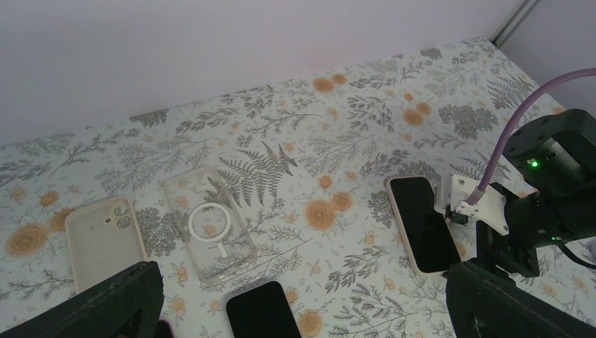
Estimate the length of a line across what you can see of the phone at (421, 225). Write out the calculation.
True size: about 15.0 cm
Edges: (404, 177), (440, 274)
Size in pixels = sqrt((440 - 404)^2 + (274 - 177)^2) = 103 px
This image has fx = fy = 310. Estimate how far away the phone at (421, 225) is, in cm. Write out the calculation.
Depth = focal length * true size / size in pixels = 310 * 15.0 / 103 = 45.1 cm
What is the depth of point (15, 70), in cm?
34.9
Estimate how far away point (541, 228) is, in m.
0.319
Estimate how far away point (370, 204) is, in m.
0.462
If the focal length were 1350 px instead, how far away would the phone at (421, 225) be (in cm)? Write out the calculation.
Depth = focal length * true size / size in pixels = 1350 * 15.0 / 103 = 196.6 cm
